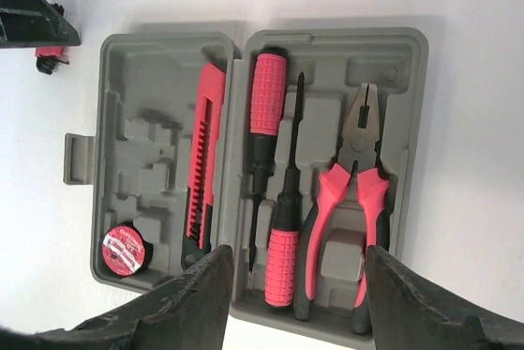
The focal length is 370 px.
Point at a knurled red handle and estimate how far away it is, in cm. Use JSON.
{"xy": [282, 241], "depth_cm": 24.9}
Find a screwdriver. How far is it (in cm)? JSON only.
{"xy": [286, 220], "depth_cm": 25.0}
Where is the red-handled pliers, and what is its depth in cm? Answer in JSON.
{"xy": [357, 154], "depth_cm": 23.1}
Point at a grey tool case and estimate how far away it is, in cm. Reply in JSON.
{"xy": [134, 163], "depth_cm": 30.4}
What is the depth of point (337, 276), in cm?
24.2
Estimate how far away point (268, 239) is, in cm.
26.0
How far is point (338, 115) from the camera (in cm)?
23.6
